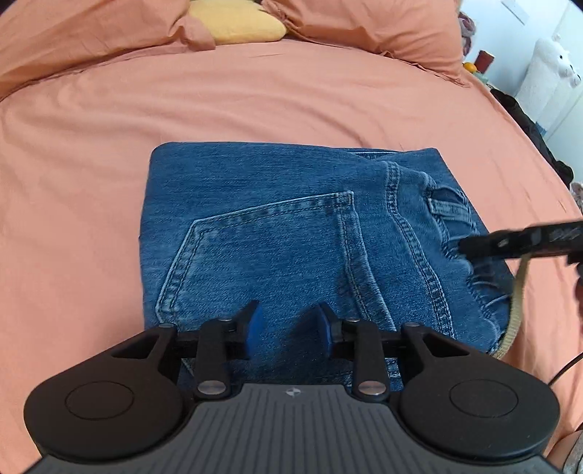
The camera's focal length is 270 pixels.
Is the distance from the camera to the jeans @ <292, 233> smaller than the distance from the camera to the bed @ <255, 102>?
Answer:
Yes.
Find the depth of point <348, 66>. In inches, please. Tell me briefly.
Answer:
From the lens, point <348, 66> is about 17.4 in away.
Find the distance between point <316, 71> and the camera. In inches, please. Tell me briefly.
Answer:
Looking through the camera, point <316, 71> is about 15.7 in away.
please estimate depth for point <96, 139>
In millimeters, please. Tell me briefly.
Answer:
In this image, the depth of point <96, 139> is roughly 242 mm.
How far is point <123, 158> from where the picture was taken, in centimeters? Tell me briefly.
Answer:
The camera is separated from point <123, 158> by 23.5 cm.
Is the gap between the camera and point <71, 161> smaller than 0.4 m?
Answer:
Yes.
